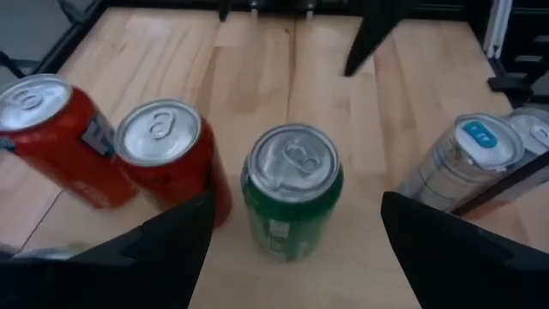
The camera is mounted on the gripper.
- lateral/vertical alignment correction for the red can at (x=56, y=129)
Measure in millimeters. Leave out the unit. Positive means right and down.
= (-162, -9)
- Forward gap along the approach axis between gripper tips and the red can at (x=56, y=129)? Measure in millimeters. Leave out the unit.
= 87
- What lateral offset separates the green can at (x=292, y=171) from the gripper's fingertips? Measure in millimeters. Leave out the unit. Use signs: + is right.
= -1
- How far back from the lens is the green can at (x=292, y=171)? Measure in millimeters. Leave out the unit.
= 157
